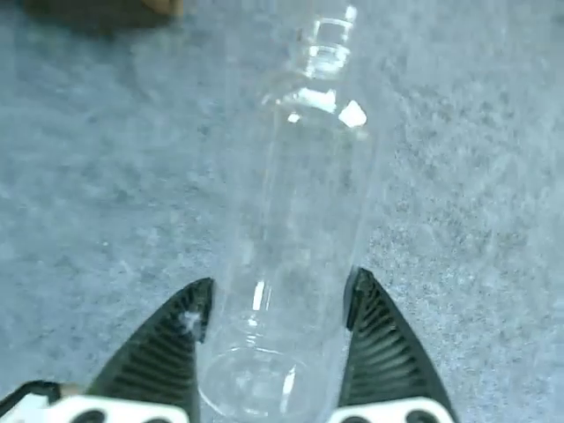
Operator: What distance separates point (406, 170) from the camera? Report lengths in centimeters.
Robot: Approx. 23 centimeters.
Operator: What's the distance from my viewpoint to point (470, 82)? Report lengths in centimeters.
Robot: Approx. 23 centimeters.
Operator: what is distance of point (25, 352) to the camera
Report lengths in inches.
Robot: Approx. 8 inches.
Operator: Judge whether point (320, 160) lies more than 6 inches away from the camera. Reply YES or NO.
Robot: YES.
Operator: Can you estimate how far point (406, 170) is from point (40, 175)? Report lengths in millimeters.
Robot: Approx. 189 millimeters.
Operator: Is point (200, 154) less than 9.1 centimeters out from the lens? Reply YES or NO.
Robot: NO.
